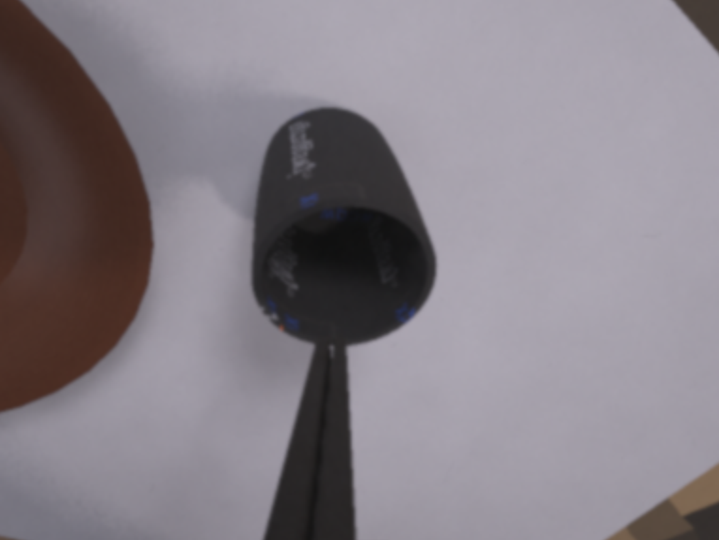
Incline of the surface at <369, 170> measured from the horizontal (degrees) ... 89 degrees
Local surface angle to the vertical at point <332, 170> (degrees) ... 1 degree
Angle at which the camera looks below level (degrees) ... 53 degrees
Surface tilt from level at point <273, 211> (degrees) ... 90 degrees
